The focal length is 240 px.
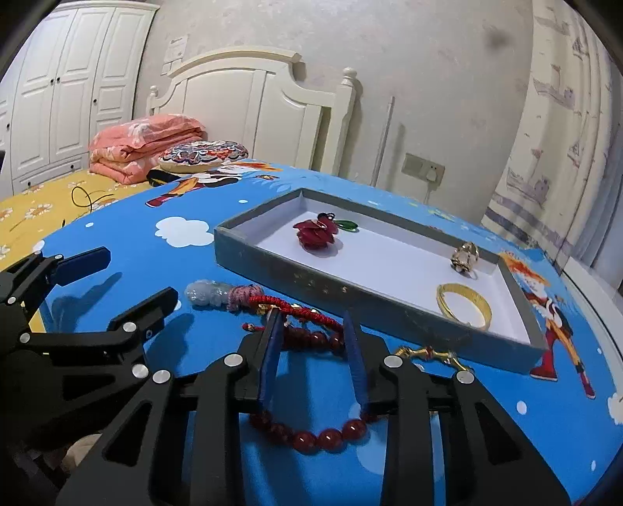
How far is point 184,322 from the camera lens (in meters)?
0.136

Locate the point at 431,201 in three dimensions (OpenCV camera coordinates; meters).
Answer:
(0.498, -0.236, 0.916)

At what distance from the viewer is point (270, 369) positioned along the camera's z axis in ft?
0.255

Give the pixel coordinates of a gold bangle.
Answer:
(463, 305)

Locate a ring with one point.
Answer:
(465,256)

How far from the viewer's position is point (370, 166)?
958mm

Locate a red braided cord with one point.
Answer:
[303,310]

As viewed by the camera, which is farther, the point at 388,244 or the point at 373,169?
the point at 373,169

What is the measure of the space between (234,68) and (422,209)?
46.55 inches

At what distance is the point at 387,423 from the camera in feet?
0.331

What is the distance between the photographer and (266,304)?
0.150 meters

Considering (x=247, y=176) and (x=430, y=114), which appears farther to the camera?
(x=430, y=114)

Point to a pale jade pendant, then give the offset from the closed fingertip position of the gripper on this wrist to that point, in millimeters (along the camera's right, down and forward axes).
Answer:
[205,294], offset (-74, -12, 20)

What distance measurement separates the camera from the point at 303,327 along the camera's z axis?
15.0 centimetres

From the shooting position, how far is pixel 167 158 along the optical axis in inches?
27.89

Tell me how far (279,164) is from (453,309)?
0.508 m

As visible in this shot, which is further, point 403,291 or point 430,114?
point 430,114

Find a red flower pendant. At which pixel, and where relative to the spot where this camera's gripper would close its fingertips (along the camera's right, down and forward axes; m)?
(315, 233), offset (0.000, -0.060, 0.100)

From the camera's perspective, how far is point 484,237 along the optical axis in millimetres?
421

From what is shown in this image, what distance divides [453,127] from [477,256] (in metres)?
0.827

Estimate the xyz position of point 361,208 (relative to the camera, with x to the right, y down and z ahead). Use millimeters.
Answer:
(61, -62, 297)

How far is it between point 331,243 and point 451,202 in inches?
34.23

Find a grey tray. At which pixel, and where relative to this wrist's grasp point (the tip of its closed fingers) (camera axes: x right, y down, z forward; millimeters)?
(272,267), offset (-30, -29, 41)
